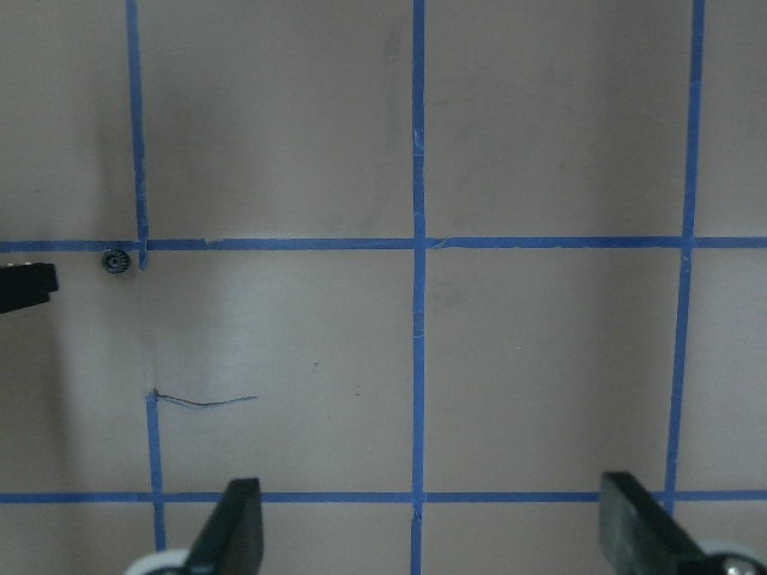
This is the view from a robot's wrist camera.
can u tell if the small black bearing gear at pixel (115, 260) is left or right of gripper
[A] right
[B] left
B

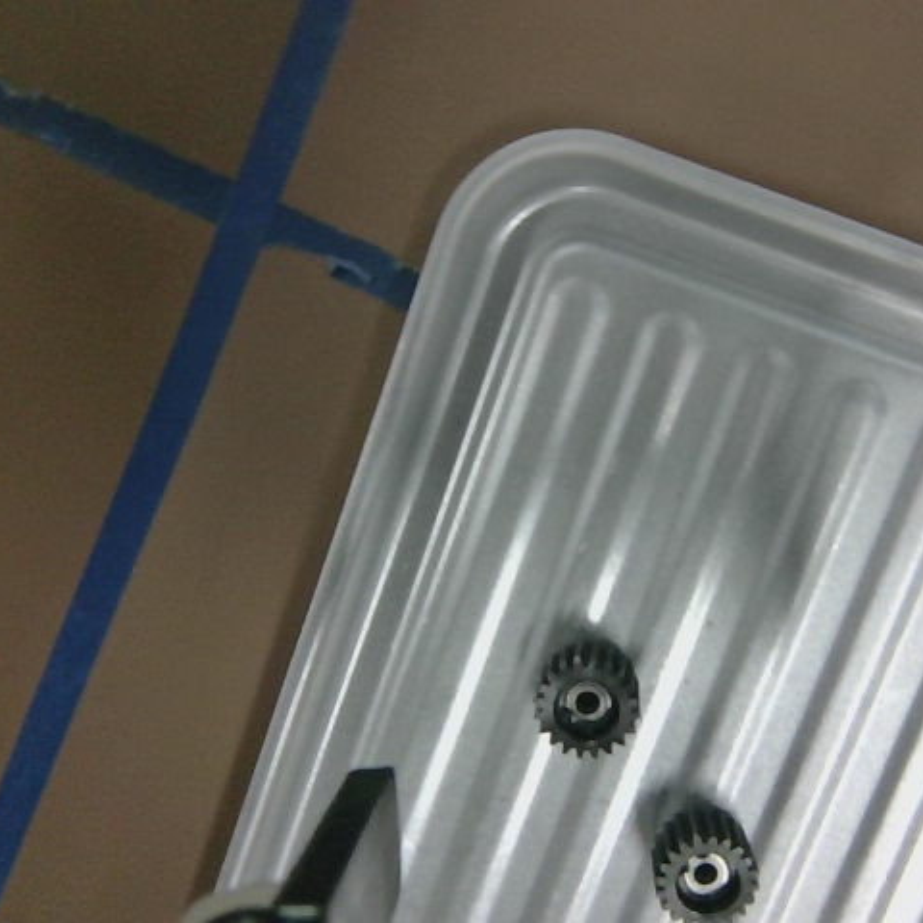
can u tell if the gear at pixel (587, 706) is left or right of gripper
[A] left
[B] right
A

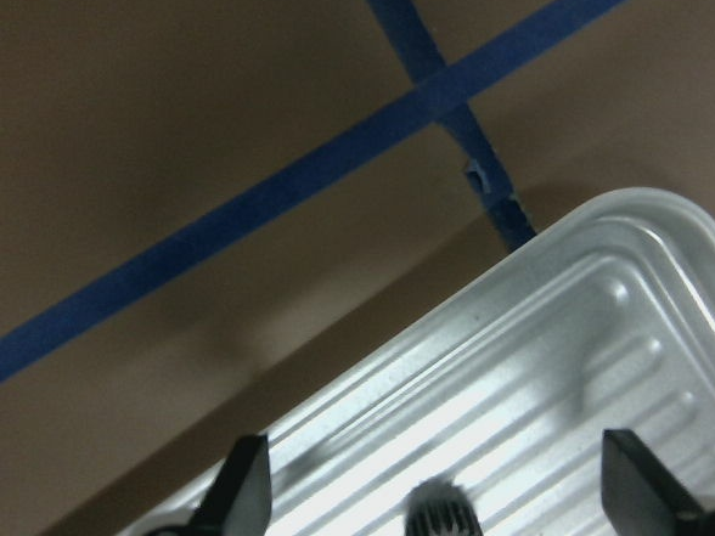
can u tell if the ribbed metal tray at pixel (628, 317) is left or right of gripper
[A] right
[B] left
A

